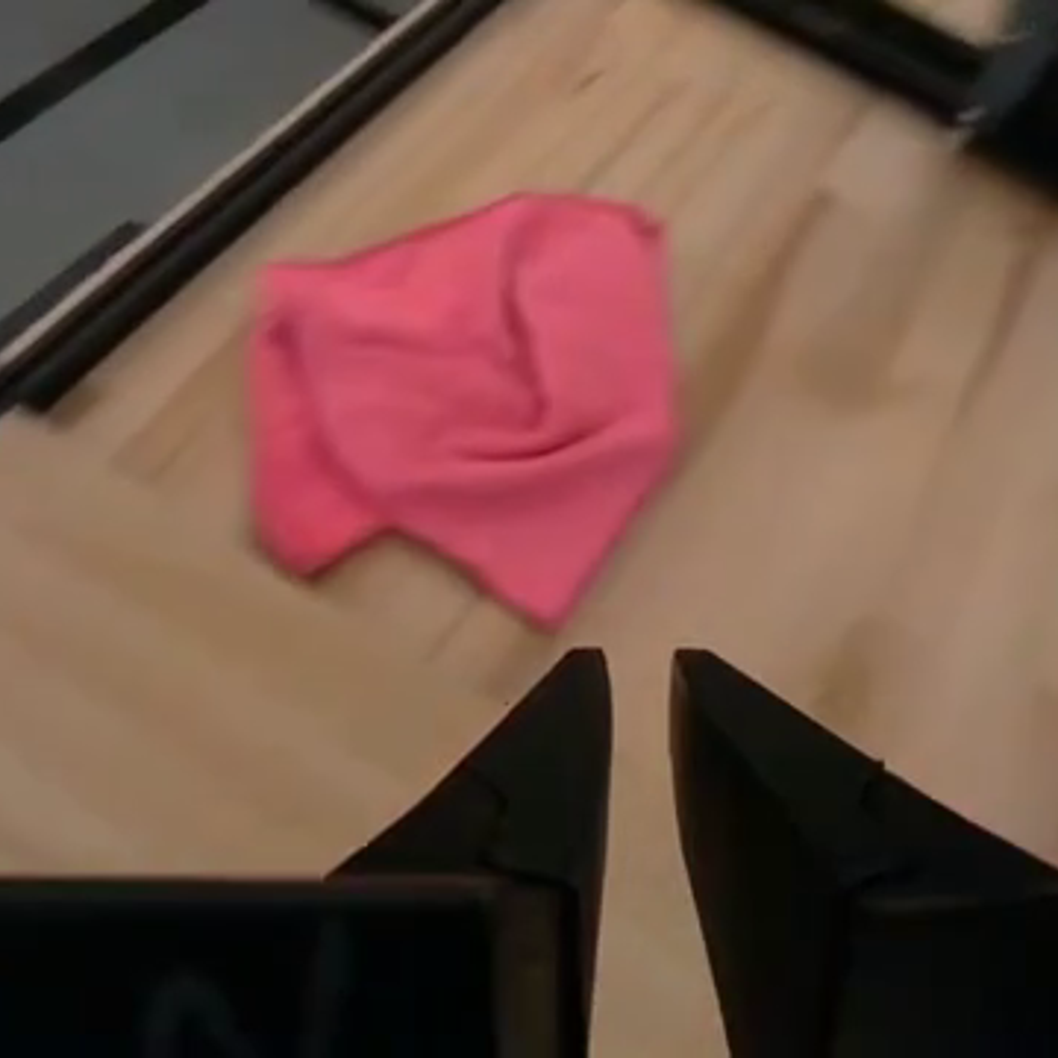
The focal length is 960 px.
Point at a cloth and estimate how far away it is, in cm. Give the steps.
Position in the image: (459, 351)
Opposite edges: (250, 420), (673, 404)
Size in the image = sqrt((673 - 250)^2 + (420 - 404)^2) = 423 px
Real size: about 21.3 cm
Distance from the camera = focal length * real size / size in the image = 960 * 21.3 / 423 = 48.3 cm
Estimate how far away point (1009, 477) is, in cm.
53.2
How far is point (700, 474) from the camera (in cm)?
50.0
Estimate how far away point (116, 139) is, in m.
1.69
